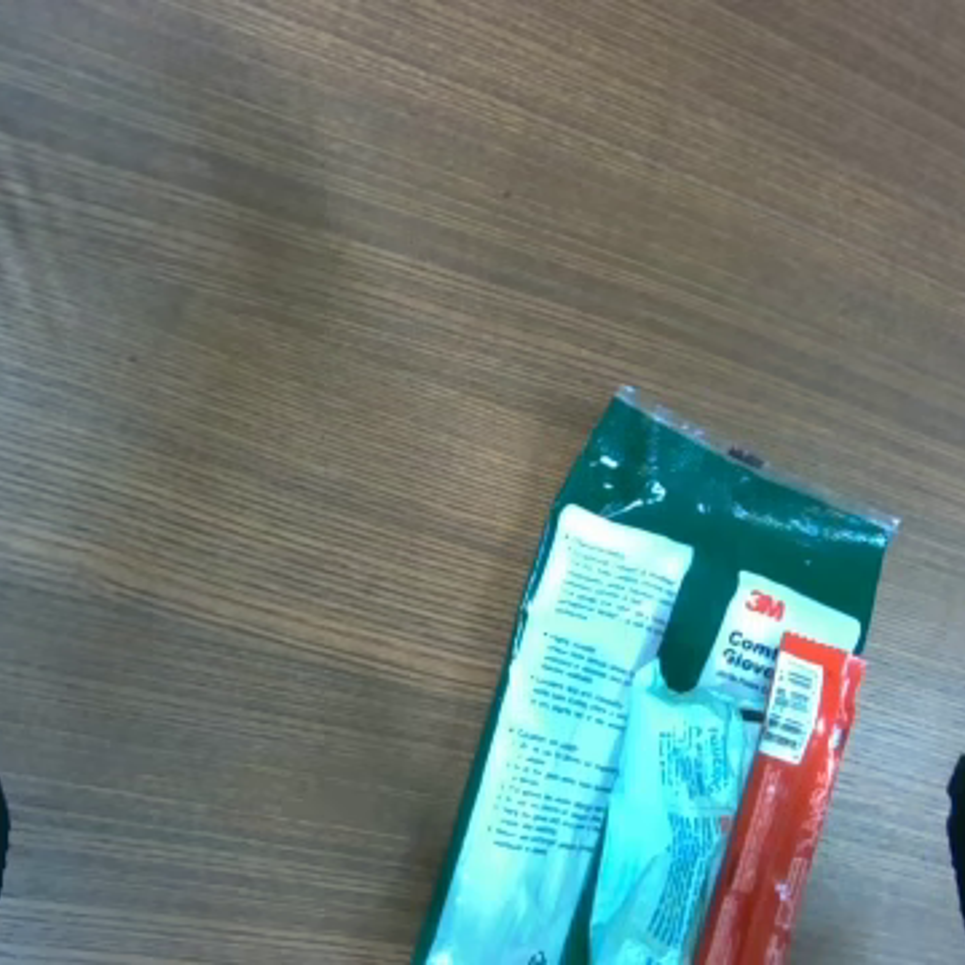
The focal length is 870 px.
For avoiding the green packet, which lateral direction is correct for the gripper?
left

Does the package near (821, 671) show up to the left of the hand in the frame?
No

